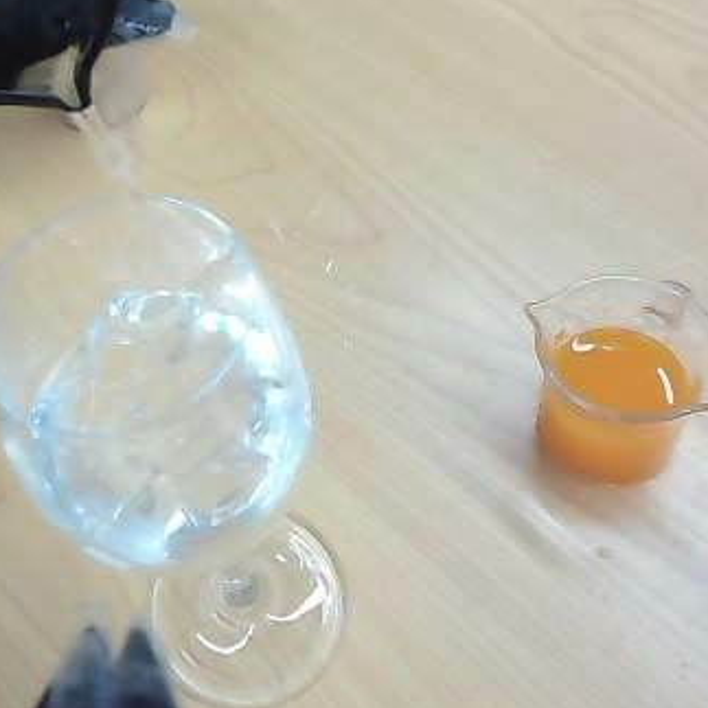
[INFO] the measuring cup @ [630, 356] distance (gripper tips) (millimetres): 314
